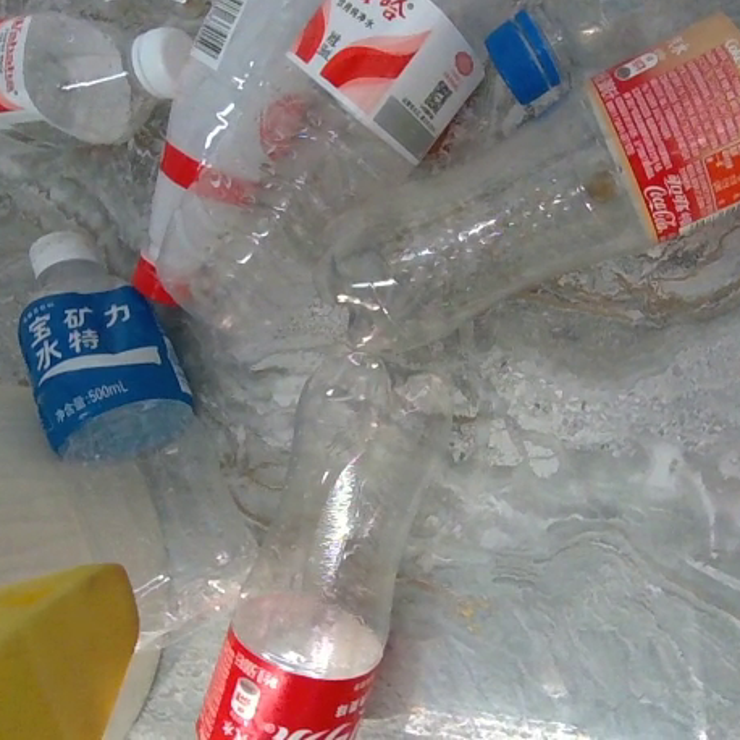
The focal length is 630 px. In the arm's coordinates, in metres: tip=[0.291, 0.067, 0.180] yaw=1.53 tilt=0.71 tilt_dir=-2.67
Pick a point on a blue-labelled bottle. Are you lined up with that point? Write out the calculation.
Blue-labelled bottle: at (99, 364)
Where the gripper would land if it went straight down: (610, 505)
Offset right in the image ~ -0.211 m
Offset up in the image ~ 0.063 m
Image right, in the arm's axes = (cos(yaw), sin(yaw)) = (cos(1.53), sin(1.53)) = (0.041, 0.999)
Image up, in the arm's axes = (-sin(yaw), cos(yaw)) = (-0.999, 0.041)
Move = offset right * image right + offset up * image up = -0.211 * (0.041, 0.999) + 0.063 * (-0.999, 0.041) = (-0.072, -0.208) m
New position = tip + move = (0.291, 0.067) + (-0.072, -0.208) = (0.219, -0.141) m
Distance to move = sqrt((-0.072)**2 + (-0.208)**2) = 0.220 m
Lined up (within 0.02 m)? 0.220 >= 0.02, so no
